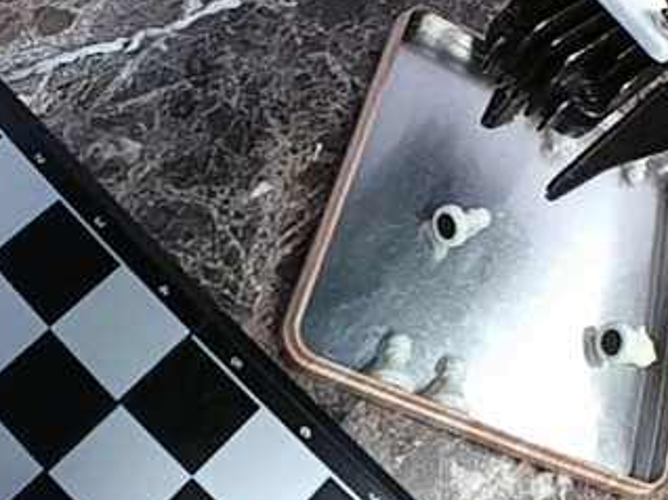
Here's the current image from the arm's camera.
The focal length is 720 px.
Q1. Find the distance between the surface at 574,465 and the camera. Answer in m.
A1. approximately 0.259 meters

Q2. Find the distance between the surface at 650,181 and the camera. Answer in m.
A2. approximately 0.334 meters

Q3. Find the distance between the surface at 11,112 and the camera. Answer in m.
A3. approximately 0.236 meters

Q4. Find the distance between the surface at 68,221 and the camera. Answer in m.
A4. approximately 0.227 meters

